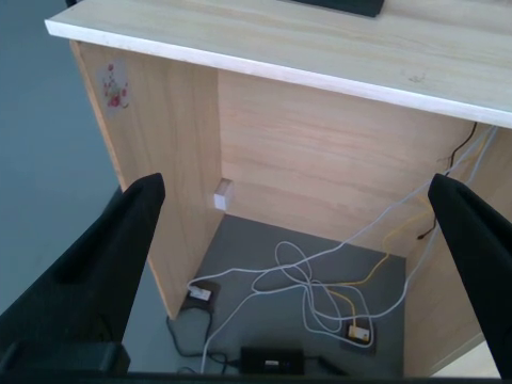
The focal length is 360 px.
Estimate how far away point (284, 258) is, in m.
1.298
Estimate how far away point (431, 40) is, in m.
0.474
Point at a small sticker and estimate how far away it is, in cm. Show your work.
Location: (111, 75)
Edges: (109, 63), (118, 109)
Apparent size = √((118 − 109)² + (109 − 63)²) = 47 px
True size ≈ 7.2 cm
Depth = focal length × true size / apparent size = 360 × 7.2 / 47 = 55.1 cm
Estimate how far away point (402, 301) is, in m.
1.224
